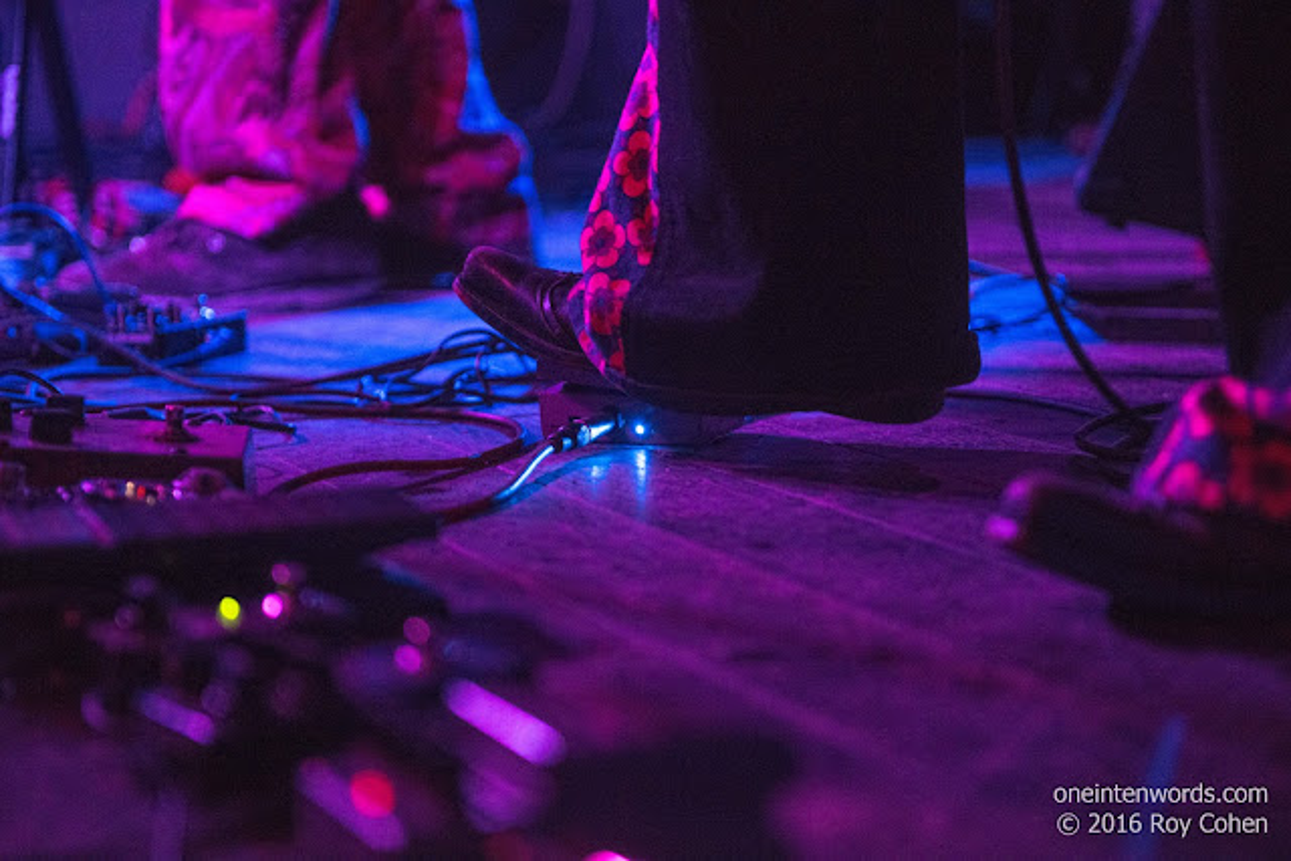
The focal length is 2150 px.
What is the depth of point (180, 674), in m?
0.858
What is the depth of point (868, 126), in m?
1.175
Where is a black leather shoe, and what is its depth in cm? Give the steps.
Location: (527, 311)
Endpoints: (471, 255), (608, 386)
Apparent size = √((608 − 471)² + (386 − 255)²) = 190 px
Actual size ≈ 11.8 cm
Depth = focal length × actual size ÷ apparent size = 2150 × 11.8 ÷ 190 = 133.5 cm
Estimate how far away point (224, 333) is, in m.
1.685
